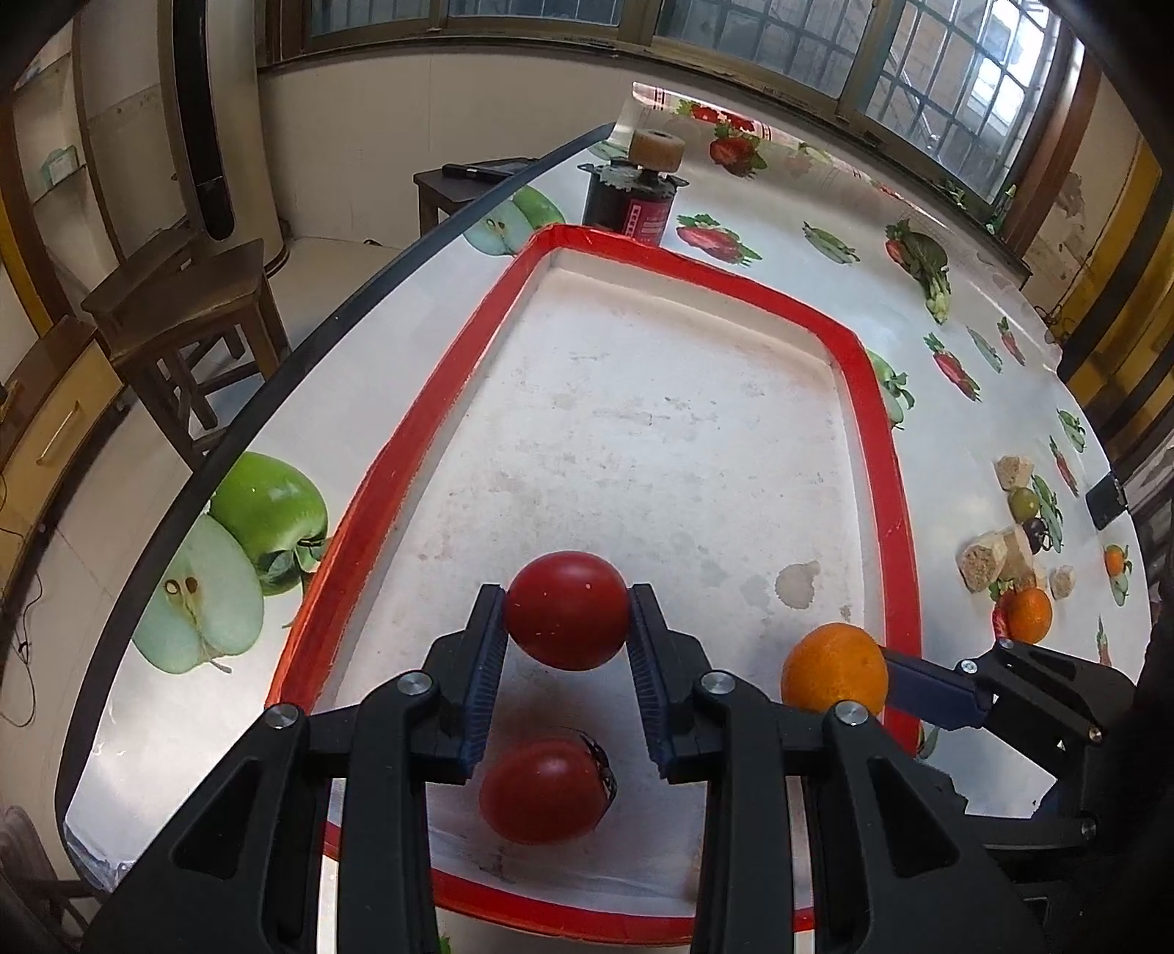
Should I tell a person facing the camera to turn to their left from the red tomato at (569, 601) to find the orange at (837, 660)?
[A] no
[B] yes
B
To centre the orange at (837, 660) by extending the frame, which side should I extend, right or left?
[A] right
[B] left
A
